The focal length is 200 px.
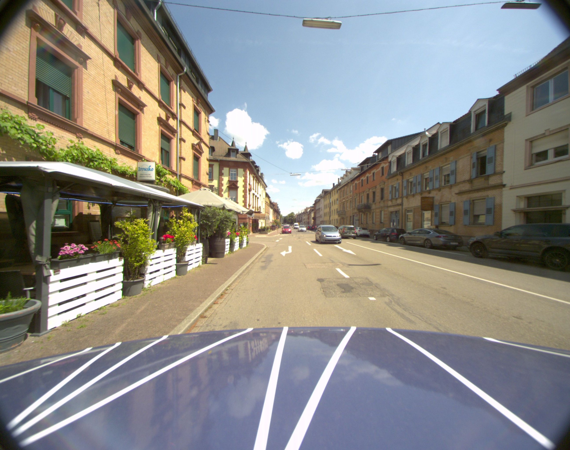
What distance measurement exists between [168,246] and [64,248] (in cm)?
385

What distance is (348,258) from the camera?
33.2 feet

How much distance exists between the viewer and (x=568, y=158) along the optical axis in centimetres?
964

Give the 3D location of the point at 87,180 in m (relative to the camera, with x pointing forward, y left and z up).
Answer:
(4.00, 3.97, 0.92)

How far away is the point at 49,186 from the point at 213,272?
4.92 m

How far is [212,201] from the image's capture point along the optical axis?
10.1 meters

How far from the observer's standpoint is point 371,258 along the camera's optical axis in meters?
10.00

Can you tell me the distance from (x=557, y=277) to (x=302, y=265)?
8.51 meters

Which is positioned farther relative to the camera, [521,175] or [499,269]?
[521,175]

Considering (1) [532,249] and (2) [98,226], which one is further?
(1) [532,249]

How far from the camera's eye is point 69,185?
293 cm

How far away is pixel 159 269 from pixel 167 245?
0.65 m

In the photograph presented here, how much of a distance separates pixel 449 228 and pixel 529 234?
9632 mm

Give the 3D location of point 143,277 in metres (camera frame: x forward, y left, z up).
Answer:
(4.55, 3.25, -1.14)

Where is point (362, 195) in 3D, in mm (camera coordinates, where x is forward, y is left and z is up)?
(36350, -13840, 5802)

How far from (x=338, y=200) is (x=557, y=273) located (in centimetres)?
4668

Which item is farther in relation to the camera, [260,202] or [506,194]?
[260,202]

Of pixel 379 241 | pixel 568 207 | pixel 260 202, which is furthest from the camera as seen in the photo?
pixel 260 202

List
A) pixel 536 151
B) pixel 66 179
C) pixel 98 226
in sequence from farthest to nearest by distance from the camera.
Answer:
1. pixel 536 151
2. pixel 98 226
3. pixel 66 179

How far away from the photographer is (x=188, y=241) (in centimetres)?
614

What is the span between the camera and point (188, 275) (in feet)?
21.4

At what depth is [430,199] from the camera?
60.2 feet

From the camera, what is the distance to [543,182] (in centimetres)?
1041
